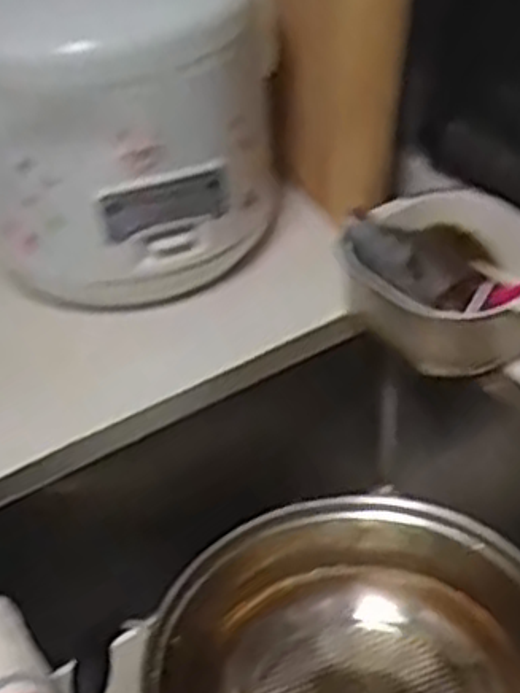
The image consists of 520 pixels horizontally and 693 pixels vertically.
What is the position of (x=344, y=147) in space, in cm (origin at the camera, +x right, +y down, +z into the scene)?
(7.5, -17.6, 89.7)

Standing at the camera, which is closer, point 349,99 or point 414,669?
point 414,669

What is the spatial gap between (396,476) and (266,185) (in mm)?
277

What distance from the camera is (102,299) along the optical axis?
32.00 inches

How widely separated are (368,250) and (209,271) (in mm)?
138

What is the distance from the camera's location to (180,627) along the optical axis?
719 millimetres

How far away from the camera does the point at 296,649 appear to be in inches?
29.32

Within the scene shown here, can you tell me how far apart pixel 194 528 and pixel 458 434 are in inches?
9.78

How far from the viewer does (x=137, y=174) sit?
2.417ft

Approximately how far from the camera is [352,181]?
91.3cm

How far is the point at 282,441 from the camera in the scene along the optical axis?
79.5 cm

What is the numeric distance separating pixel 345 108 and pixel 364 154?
46 mm

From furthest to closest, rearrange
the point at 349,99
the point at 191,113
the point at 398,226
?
the point at 349,99 > the point at 398,226 > the point at 191,113

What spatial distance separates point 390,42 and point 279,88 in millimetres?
103

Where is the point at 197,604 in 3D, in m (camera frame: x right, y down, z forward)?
(-0.047, 0.194, 0.731)

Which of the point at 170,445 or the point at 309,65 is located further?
the point at 309,65

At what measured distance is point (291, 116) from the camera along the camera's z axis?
87.8 centimetres

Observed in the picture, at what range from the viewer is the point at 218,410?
2.458 feet

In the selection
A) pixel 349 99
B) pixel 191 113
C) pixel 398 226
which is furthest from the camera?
pixel 349 99

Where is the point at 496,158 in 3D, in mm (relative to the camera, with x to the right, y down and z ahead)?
(182, -144, 773)

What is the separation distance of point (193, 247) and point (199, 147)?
9.8 centimetres

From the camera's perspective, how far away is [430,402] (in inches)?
33.02

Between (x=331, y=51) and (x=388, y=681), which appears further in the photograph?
(x=331, y=51)
